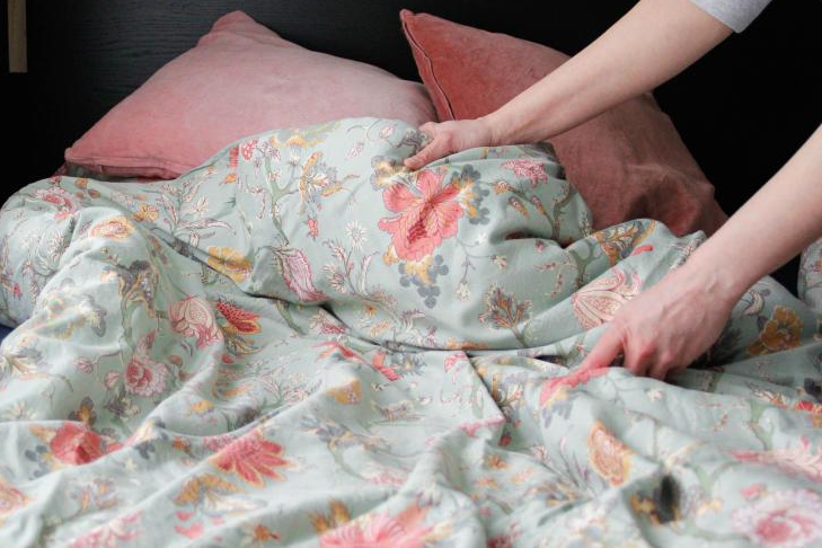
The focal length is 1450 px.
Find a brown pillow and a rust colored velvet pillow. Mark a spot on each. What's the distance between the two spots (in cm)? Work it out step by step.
Brown pillow: pixel (591, 150), depth ≈ 154.9 cm
Rust colored velvet pillow: pixel (238, 99), depth ≈ 165.7 cm
Gap in the image plane ≈ 38.6 cm
Depth gap = 165.7 - 154.9 = 10.8 cm
Distance = sqrt(gap in the image plane^2 + depth gap^2) = sqrt(38.6^2 + 10.8^2) = 40.1 cm
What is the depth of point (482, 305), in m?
1.182
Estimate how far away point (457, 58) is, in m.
1.682
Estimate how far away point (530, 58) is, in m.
1.670
